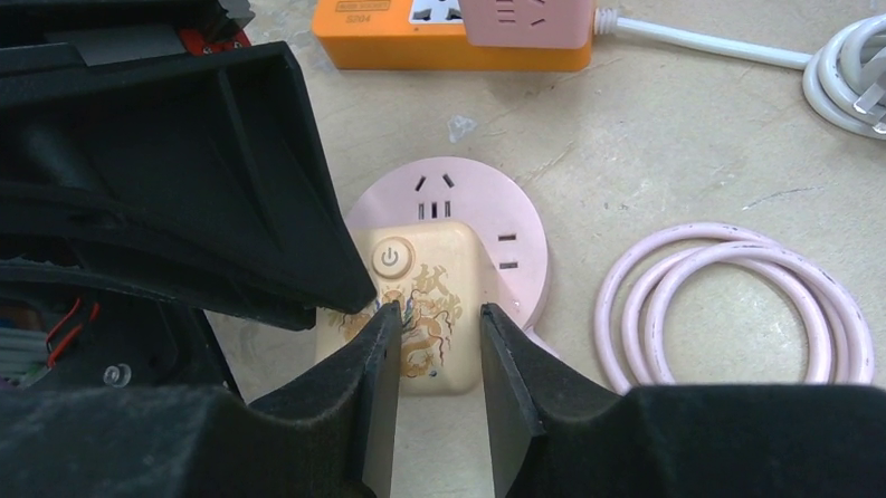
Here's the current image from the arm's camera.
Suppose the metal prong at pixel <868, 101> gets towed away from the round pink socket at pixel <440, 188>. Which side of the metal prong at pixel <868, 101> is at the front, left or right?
right
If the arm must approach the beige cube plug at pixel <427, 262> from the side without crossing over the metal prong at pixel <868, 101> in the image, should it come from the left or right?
left
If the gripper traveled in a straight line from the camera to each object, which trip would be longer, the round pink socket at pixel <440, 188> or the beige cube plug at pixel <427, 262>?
the round pink socket
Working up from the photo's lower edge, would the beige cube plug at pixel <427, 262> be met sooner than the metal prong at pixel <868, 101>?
yes
